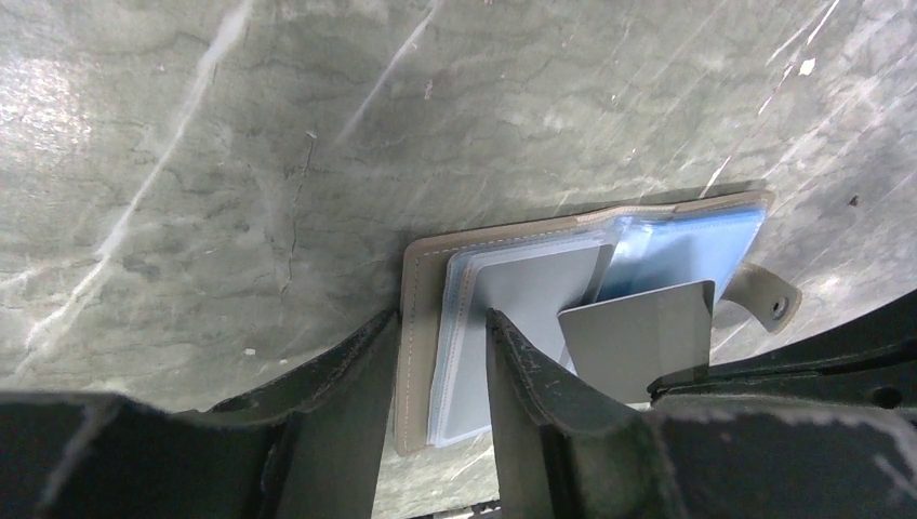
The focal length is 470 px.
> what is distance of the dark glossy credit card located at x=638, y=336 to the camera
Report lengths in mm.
183 mm, roughly.
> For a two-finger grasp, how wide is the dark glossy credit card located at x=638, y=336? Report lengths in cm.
About 5.6 cm.
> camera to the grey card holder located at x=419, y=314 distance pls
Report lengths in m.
Close to 0.150 m.
